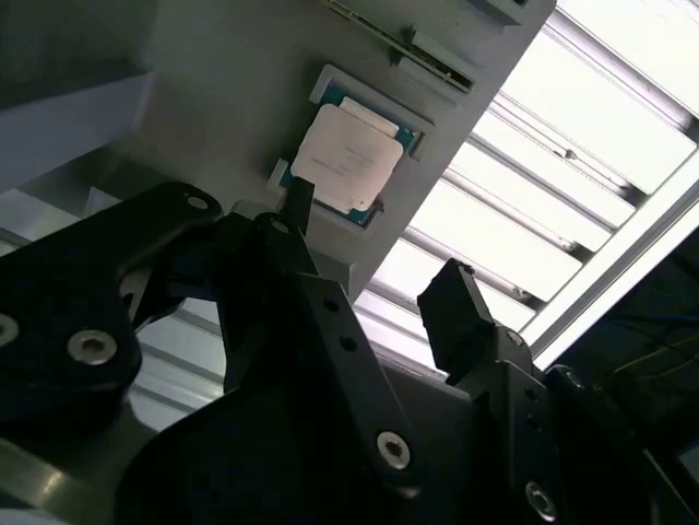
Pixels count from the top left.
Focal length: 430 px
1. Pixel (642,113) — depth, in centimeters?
21.0
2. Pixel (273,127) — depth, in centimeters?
20.8
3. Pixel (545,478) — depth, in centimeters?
7.1
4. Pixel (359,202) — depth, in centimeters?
21.0
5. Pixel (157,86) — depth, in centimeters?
20.0
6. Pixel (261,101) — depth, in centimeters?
20.2
